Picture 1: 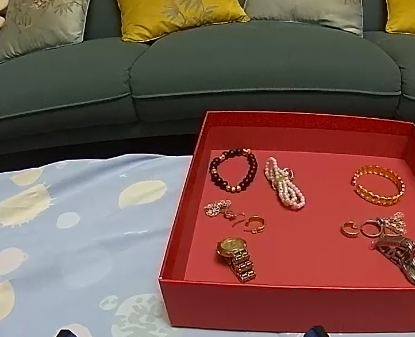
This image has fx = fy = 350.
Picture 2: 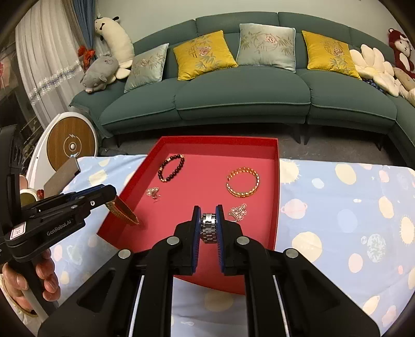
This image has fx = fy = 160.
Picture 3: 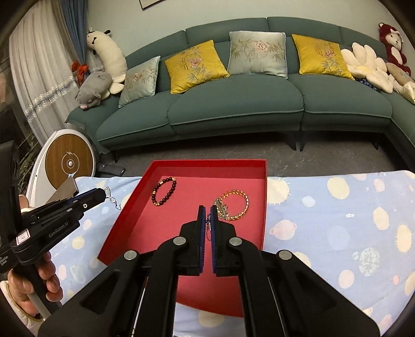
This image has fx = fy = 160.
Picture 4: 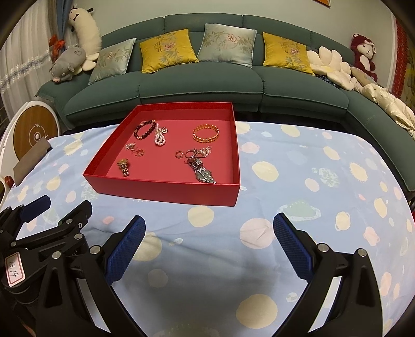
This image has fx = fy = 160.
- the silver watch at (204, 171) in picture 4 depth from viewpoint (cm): 25.3
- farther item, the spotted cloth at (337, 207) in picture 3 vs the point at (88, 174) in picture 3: point at (88, 174) in picture 3
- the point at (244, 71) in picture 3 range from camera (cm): 90.5
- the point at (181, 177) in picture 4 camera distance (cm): 25.7
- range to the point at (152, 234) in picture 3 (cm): 25.9
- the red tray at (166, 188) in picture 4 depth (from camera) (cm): 19.7
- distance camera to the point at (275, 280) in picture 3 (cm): 5.8
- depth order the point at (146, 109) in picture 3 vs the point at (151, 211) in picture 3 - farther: point at (146, 109) in picture 3
